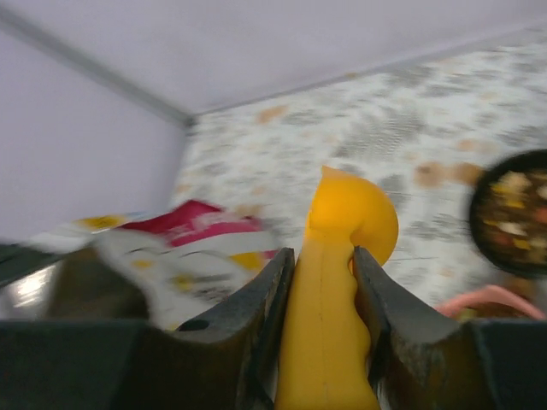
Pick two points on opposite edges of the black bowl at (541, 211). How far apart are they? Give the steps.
Real size ≈ 12.3 cm
Endpoints: (541, 149), (541, 277)
Size in the image = 277 - 149 = 128 px
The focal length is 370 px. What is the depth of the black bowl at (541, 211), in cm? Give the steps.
Depth = focal length * real size / size in the image = 370 * 12.3 / 128 = 35.6 cm
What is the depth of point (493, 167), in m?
0.381
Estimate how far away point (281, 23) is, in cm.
55.9
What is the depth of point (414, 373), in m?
0.050
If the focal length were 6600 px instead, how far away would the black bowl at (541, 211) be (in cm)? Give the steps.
Depth = focal length * real size / size in the image = 6600 * 12.3 / 128 = 634.2 cm
